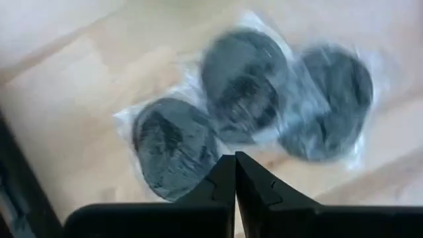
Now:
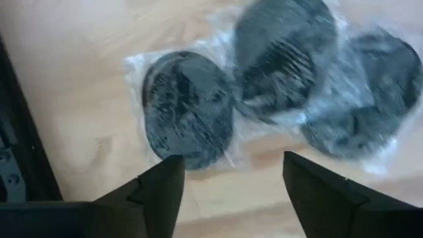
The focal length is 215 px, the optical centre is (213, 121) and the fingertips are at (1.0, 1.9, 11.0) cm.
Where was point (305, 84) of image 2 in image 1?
[269, 105]
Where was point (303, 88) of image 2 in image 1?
[268, 108]
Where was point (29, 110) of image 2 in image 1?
[36, 179]
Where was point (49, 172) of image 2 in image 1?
[60, 231]
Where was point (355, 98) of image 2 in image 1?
[315, 108]
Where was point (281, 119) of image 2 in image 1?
[257, 138]
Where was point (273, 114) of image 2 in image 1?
[249, 135]
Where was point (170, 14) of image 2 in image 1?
[143, 71]
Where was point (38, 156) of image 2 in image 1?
[50, 219]
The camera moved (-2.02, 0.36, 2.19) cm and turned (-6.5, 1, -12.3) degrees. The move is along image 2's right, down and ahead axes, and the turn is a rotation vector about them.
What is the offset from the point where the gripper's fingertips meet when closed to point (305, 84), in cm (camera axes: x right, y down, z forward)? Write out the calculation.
Same point in image 1: (269, 105)
Lens distortion: small
Corrected for the turn = (269, 105) rotated by (6.5, -1, 12.3) degrees = (270, 93)
Shift in x = 270 − 305 = -35 px
Pixels from centre = 270 − 213 = 57 px
Depth = (focal length × move right − pixels from centre × move ahead) / shift = (215 × (-2.02) − 57 × 2.19) / (-35) = (-434.3 − 124.83) / (-35) = -559.13 / (-35) = 16.0 cm
Right of the camera = (x − centre x) × depth / focal length = (305 − 213) × 16.0 / 215 = 6.8 cm
Down from the camera = (y − centre y) × depth / focal length = (84 − 121) × 16.0 / 215 = -2.8 cm
From the fingertips = (right, down, depth) − fingertips = (6.8, -2.8, 16.0) − (1.0, 1.9, 11.0) = (5.8, -4.7, 5.0) cm
Between the fingers? no
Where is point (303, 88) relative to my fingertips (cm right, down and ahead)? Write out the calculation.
Same point in image 1: (268, 108)
Lens distortion: small
Corrected for the turn = (268, 108) rotated by (6.5, -1, 12.3) degrees = (269, 95)
Shift in x = 269 − 303 = -34 px
Pixels from centre = 269 − 213 = 56 px
Depth = (focal length × move right − pixels from centre × move ahead) / shift = (215 × (-2.02) − 56 × 2.19) / (-34) = (-434.3 − 122.64) / (-34) = -556.94 / (-34) = 16.4 cm
Right of the camera = (x − centre x) × depth / focal length = (303 − 213) × 16.4 / 215 = 6.9 cm
Down from the camera = (y − centre y) × depth / focal length = (88 − 121) × 16.4 / 215 = -2.5 cm
From the fingertips = (right, down, depth) − fingertips = (6.9, -2.5, 16.4) − (1.0, 1.9, 11.0) = (5.9, -4.4, 5.4) cm
Between the fingers? no
